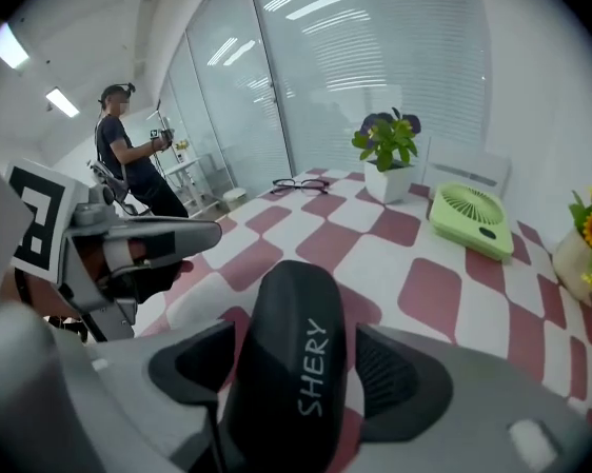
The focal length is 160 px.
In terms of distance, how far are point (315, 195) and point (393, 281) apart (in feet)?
0.763

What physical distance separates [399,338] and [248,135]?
5.050 feet

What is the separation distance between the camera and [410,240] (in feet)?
0.610

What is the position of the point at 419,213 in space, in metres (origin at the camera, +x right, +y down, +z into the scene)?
(0.206, -0.041, 0.226)

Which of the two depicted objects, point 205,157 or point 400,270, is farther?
point 205,157

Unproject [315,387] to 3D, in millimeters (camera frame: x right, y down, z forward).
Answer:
(10, 79, 63)

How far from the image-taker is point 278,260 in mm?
201

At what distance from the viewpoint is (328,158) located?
0.896 m

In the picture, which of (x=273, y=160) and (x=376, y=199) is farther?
(x=273, y=160)

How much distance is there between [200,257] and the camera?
23.3 cm

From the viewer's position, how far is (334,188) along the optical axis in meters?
0.343

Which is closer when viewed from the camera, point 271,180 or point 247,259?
point 247,259

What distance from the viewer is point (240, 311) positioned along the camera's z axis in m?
0.152

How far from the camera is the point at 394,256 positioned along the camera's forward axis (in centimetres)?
17.2

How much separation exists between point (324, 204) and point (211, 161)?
7.521 ft

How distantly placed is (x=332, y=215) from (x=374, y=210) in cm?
7.3

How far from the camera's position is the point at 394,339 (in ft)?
0.225

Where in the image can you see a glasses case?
(293,287)
